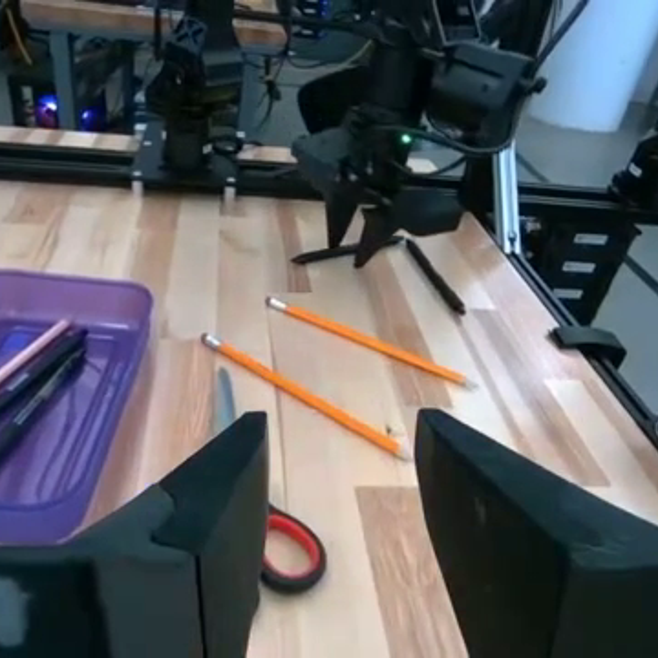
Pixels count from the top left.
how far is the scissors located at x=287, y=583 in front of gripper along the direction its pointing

around 6 inches

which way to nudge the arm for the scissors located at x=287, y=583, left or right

left

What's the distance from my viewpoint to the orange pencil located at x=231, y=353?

around 18 inches

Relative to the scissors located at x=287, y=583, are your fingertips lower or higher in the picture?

higher

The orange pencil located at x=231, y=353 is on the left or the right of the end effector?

left

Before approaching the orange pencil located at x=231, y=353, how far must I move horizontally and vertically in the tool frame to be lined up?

2 inches left; 4 inches down

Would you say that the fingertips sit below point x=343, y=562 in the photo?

no

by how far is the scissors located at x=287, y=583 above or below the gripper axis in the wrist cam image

7 inches down

